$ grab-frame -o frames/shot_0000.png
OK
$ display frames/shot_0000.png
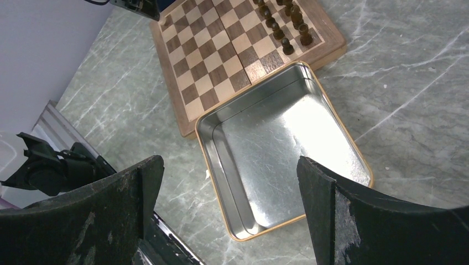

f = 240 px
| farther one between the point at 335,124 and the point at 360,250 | point at 335,124 |
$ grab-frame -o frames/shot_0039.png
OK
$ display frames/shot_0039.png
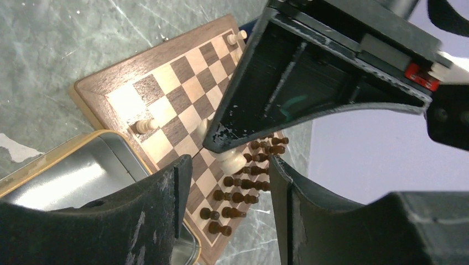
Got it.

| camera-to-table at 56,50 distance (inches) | 9.3 |
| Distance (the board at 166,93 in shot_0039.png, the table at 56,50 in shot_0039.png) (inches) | 4.6 |
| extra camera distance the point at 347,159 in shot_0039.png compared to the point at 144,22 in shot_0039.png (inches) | 11.6 |
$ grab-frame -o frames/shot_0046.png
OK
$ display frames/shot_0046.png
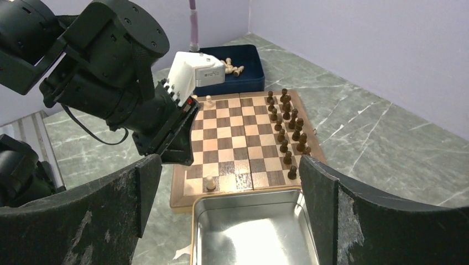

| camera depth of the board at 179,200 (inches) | 16.0 |
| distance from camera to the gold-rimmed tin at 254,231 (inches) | 15.2 |
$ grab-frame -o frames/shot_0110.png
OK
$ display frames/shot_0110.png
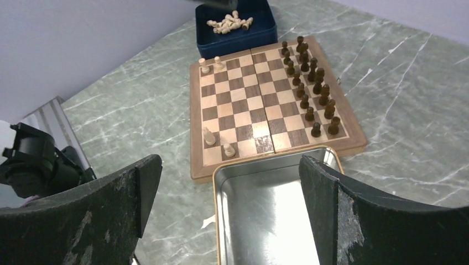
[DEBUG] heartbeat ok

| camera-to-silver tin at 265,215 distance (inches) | 14.1 |
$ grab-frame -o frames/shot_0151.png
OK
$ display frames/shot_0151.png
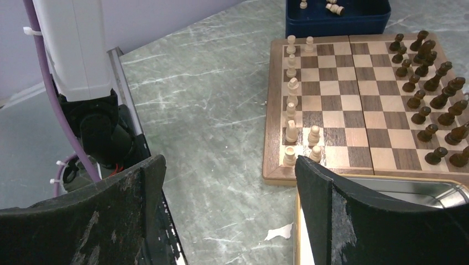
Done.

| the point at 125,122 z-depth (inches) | 17.3 |
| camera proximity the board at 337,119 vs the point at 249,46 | board at 337,119 |
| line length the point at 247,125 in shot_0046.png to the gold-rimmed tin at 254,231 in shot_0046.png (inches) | 8.7 |
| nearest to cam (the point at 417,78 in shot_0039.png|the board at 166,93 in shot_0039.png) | point at 417,78 in shot_0039.png |
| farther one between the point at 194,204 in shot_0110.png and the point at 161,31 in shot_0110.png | point at 161,31 in shot_0110.png |
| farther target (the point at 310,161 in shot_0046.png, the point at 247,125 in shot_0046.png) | point at 247,125 in shot_0046.png |
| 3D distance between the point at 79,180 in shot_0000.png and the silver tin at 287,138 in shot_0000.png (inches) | 15.3 |
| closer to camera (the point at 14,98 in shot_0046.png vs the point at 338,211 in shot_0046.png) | point at 338,211 in shot_0046.png |
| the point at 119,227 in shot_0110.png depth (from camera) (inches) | 3.9 |
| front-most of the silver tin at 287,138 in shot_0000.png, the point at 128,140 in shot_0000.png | silver tin at 287,138 in shot_0000.png |
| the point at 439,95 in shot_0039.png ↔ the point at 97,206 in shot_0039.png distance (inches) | 7.6 |
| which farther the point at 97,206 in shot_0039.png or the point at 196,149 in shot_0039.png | point at 196,149 in shot_0039.png |
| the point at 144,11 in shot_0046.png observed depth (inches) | 9.0 |
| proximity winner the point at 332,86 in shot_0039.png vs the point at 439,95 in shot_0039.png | point at 332,86 in shot_0039.png |
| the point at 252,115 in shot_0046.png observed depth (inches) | 21.4 |
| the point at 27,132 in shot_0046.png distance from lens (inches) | 22.2 |
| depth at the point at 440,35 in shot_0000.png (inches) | 11.9 |
